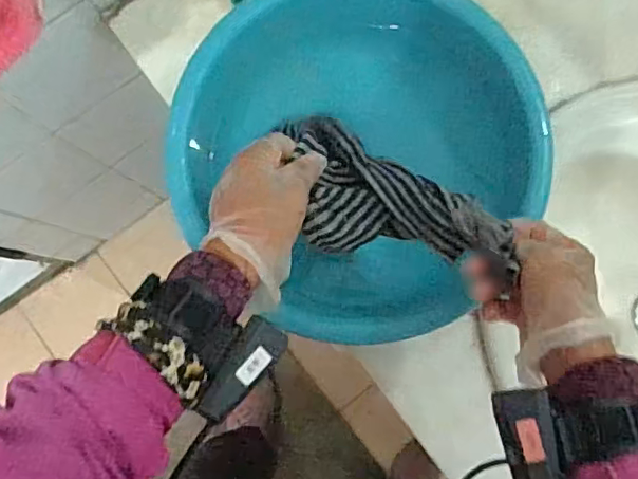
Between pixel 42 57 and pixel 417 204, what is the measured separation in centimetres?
47.6

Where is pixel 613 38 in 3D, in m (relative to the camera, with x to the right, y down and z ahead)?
(0.334, -0.228, 0.658)

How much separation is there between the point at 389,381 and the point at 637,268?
14.09 inches

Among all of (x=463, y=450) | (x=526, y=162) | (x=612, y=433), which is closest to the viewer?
(x=612, y=433)

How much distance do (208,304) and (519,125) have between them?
34.0 cm

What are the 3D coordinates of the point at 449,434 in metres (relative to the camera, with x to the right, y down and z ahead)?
(0.134, 0.196, 0.616)

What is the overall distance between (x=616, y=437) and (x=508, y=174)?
0.897 ft

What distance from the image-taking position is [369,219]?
1.612 feet

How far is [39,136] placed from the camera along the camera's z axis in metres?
0.807

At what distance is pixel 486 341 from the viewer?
0.620 meters

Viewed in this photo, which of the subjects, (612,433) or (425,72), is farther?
(425,72)

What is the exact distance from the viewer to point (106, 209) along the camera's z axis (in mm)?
1309

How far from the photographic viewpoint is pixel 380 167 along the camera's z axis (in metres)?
0.493

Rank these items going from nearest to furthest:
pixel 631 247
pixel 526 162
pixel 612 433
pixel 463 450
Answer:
pixel 612 433 → pixel 526 162 → pixel 463 450 → pixel 631 247

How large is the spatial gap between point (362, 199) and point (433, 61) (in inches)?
7.37

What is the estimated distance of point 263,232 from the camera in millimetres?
410

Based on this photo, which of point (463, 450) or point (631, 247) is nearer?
point (463, 450)

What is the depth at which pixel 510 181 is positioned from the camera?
56.3 centimetres

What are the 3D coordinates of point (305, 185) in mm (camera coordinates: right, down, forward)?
(-9, -41, 446)

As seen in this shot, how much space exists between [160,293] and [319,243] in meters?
0.152

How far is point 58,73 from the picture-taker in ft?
2.362

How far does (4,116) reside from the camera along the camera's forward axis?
0.731 m

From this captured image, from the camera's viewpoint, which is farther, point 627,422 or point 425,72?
point 425,72
